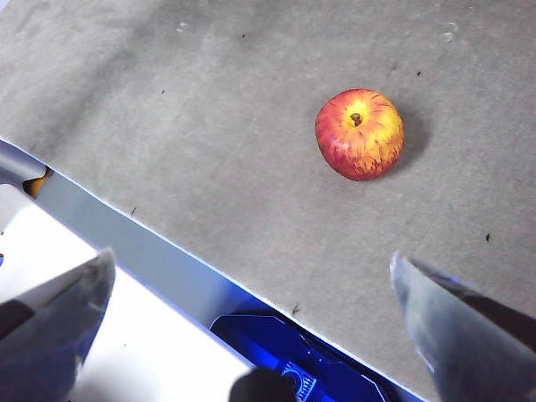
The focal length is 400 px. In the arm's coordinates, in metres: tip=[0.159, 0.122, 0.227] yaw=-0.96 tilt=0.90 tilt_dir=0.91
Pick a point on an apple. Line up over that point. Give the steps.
Apple: at (359, 134)
Where the gripper would land: (351, 340)
Gap right in the image ≈ 0.032 m
Gap up in the image ≈ 0.141 m
Image right, in the arm's axes = (cos(yaw), sin(yaw)) = (cos(-0.96), sin(-0.96)) = (0.574, -0.819)
Image up, in the arm's axes = (-sin(yaw), cos(yaw)) = (0.819, 0.574)
Move = gap right × image right + gap up × image up = 0.032 × (0.574, -0.819) + 0.141 × (0.819, 0.574) = (0.134, 0.055) m
New position = tip + move = (0.159, 0.122) + (0.134, 0.055) = (0.293, 0.177) m
Length of the move = √(0.134² + 0.055²) = 0.145 m
Already lined up (within 0.02 m)? 0.145 ≥ 0.02, so no
